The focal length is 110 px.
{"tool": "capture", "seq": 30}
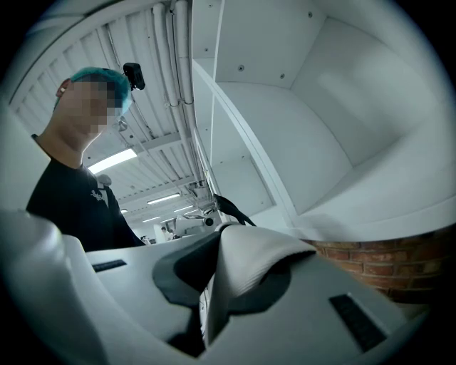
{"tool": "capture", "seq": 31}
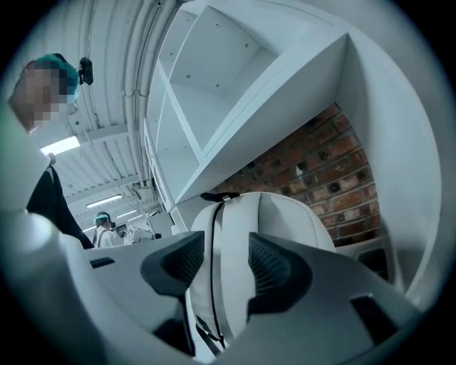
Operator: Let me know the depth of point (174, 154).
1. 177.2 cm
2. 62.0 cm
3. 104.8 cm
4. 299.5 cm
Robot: 2.
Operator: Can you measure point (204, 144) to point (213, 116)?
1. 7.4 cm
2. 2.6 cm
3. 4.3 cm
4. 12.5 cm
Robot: 4.
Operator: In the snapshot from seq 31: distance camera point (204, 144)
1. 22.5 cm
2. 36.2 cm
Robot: 1.
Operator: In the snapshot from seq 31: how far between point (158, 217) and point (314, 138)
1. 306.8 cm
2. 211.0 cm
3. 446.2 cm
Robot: 1.
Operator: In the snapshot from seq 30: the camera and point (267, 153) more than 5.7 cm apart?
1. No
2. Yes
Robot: 2.
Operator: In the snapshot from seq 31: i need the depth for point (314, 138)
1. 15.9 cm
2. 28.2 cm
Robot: 2.
